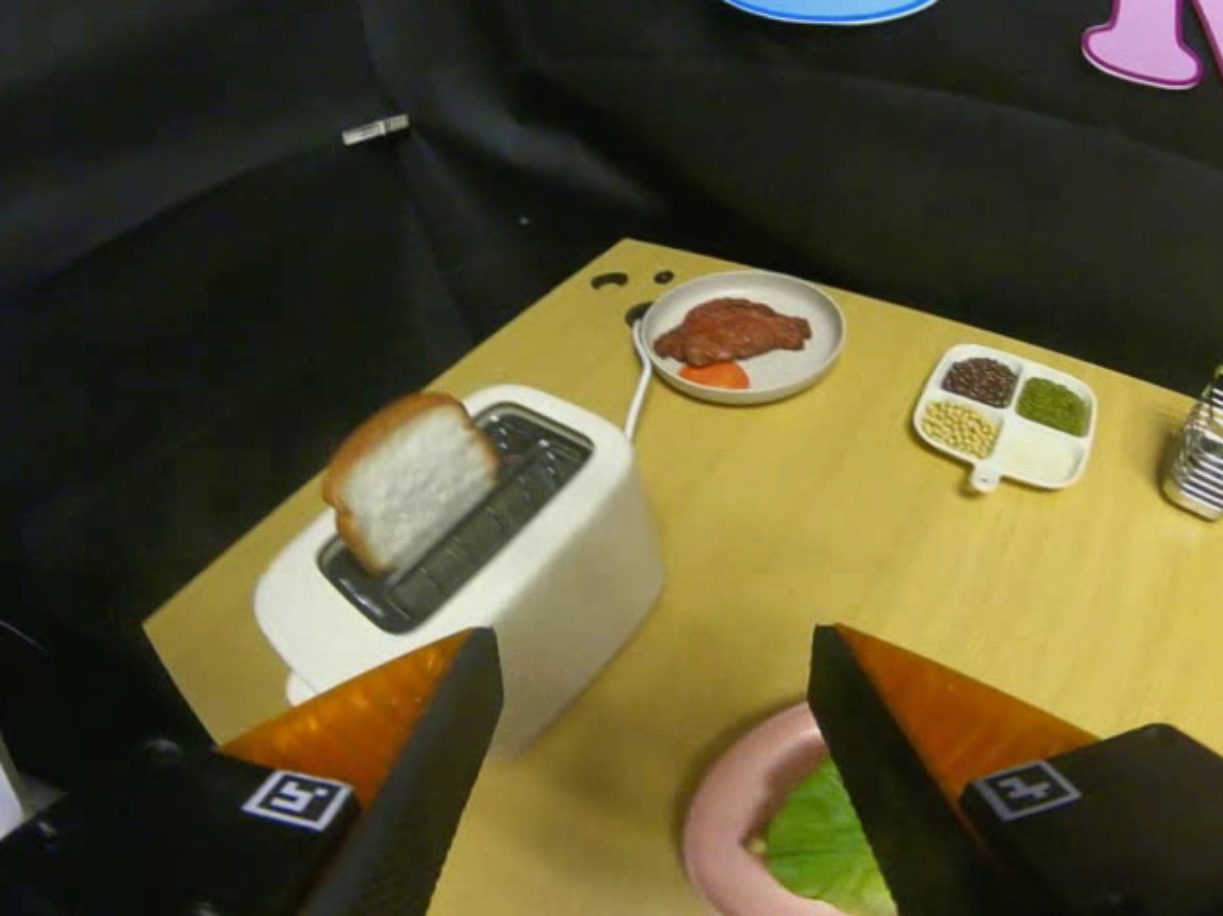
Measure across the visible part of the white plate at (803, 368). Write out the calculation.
Actual span ≈ 21.4 cm
Edge pixels: (634, 338), (842, 338)
Apparent span = 842 - 634 = 208 px
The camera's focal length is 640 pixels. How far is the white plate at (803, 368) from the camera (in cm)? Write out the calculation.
Depth = focal length × actual span / apparent span = 640 × 21.4 / 208 = 65.8 cm
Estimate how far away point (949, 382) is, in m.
0.553
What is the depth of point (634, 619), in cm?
40.0
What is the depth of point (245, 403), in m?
0.804
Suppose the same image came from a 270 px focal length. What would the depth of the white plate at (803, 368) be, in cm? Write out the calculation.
Depth = focal length × actual span / apparent span = 270 × 21.4 / 208 = 27.8 cm
